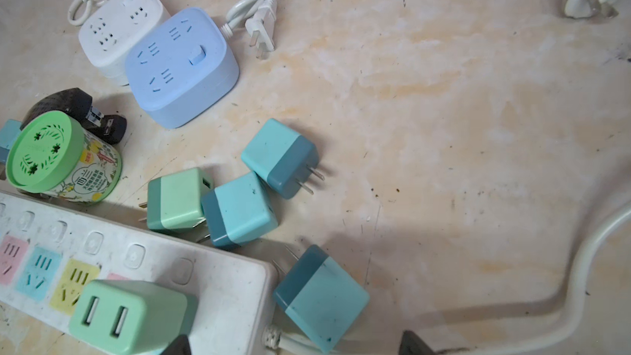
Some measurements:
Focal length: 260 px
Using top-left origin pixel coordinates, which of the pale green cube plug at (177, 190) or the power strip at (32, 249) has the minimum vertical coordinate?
the pale green cube plug
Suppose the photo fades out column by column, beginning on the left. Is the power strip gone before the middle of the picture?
yes
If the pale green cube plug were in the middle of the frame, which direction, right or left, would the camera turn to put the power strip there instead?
left
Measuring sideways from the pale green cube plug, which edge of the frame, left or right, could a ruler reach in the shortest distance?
left
